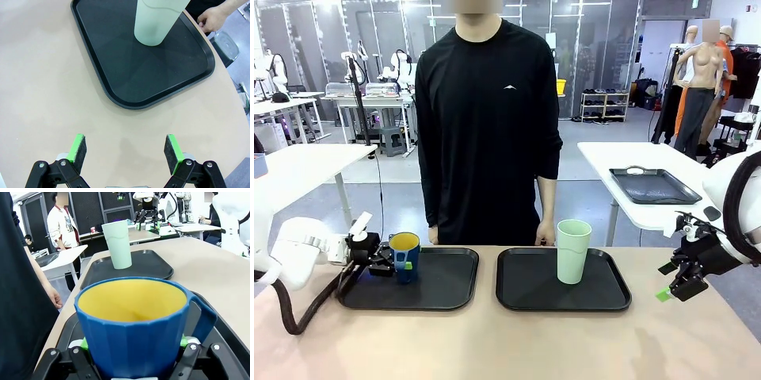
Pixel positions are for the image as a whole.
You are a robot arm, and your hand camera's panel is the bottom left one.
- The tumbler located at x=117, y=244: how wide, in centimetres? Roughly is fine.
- The tumbler located at x=117, y=244: about 7 cm.
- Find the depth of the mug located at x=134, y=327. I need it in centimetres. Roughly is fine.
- 7 cm.
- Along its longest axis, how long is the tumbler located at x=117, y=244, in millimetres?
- Best guess, 160 mm.
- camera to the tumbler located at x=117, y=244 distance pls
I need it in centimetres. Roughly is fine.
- Roughly 49 cm.
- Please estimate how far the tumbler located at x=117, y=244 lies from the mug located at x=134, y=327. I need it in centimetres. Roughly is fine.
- Close to 45 cm.
